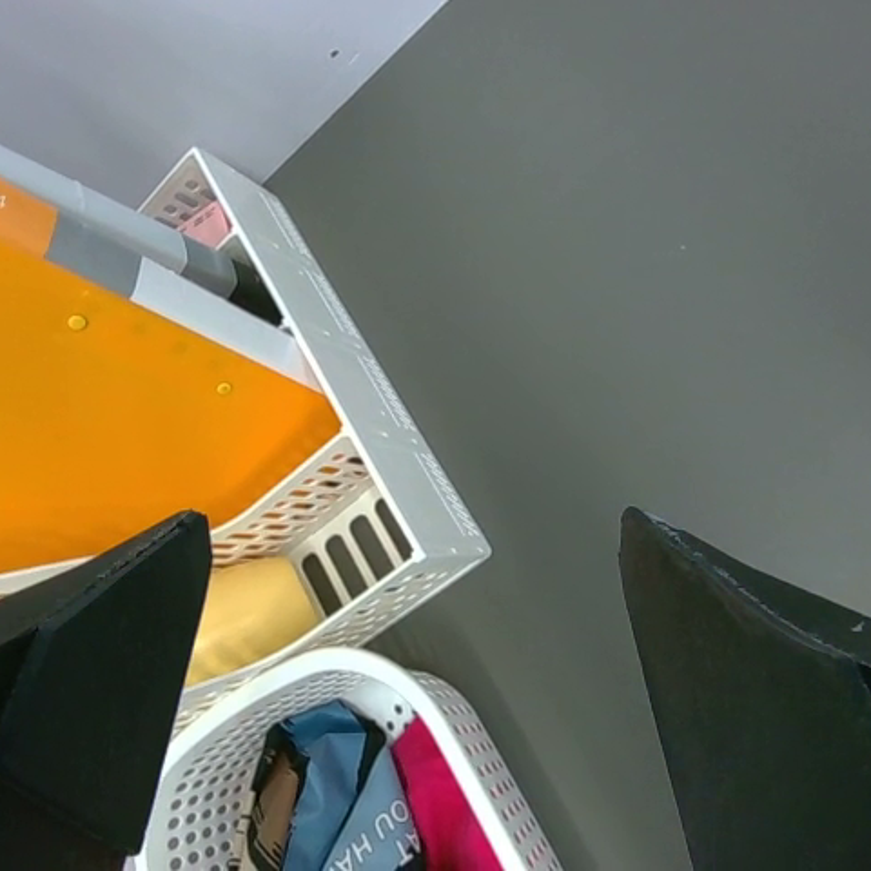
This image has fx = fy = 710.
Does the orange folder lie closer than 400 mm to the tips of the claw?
yes
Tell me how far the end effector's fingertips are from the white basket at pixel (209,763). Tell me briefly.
Close to 369 mm.
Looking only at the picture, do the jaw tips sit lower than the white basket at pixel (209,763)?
No.
